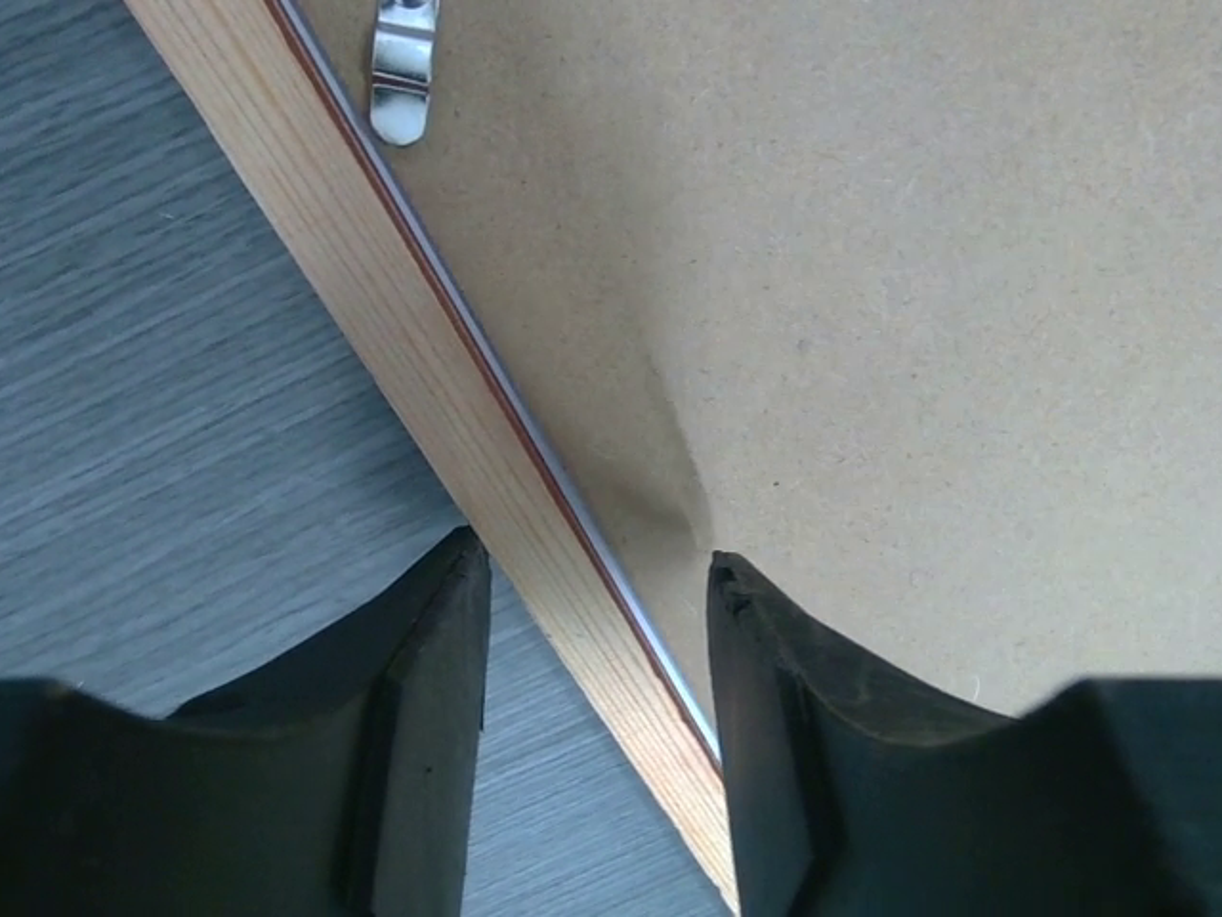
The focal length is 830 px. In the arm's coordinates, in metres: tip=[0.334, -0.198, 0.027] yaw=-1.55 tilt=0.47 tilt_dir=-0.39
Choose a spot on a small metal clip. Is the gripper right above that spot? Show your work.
Small metal clip: pixel (403, 119)
Spot straight below the gripper: (602, 561)
Gap right in the image ≈ -0.027 m
Gap up in the image ≈ 0.075 m
Image right, in the arm's axes = (cos(yaw), sin(yaw)) = (cos(-1.55), sin(-1.55)) = (0.021, -1.000)
Image up, in the arm's axes = (-sin(yaw), cos(yaw)) = (1.000, 0.021)
Move = gap right × image right + gap up × image up = -0.027 × (0.021, -1.000) + 0.075 × (1.000, 0.021) = (0.074, 0.029) m
Target = tip + move = (0.334, -0.198) + (0.074, 0.029) = (0.408, -0.169) m
Distance to move = √(0.074² + 0.029²) = 0.079 m
Lined up (within 0.02 m)? 0.079 ≥ 0.02, so no
